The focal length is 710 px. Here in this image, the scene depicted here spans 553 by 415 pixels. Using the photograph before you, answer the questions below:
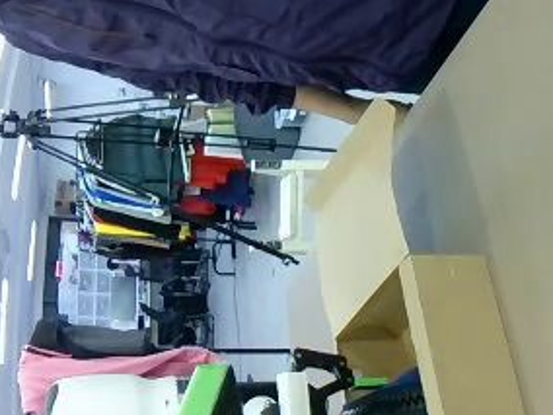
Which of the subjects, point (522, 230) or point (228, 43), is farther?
point (228, 43)

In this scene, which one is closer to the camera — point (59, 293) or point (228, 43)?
point (228, 43)

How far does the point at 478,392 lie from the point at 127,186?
428.9 centimetres

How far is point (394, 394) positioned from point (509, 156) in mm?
256

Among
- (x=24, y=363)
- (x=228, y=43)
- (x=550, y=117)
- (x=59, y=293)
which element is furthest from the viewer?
(x=59, y=293)

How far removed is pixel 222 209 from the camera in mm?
5332

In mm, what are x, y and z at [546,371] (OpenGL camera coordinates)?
(228, -145, -568)

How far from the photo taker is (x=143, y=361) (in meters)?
2.36

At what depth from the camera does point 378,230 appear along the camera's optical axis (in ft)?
2.39

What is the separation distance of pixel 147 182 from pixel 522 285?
4.38m

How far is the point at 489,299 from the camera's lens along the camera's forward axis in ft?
2.14

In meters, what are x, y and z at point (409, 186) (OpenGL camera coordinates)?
(0.162, 0.026, -0.851)

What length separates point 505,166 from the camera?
644mm

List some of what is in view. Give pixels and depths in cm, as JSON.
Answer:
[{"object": "box", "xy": [464, 361], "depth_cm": 61.2}]

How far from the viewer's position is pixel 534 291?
0.59 meters

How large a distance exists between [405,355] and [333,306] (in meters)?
0.11

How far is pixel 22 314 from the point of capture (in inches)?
246.56

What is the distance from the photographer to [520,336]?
2.008 ft
